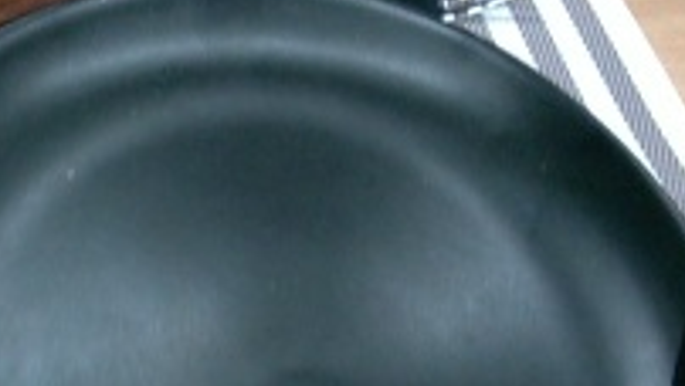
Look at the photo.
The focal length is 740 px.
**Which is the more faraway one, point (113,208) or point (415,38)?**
point (415,38)

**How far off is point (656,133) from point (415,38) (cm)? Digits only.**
9.2

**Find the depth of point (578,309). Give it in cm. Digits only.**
19.5

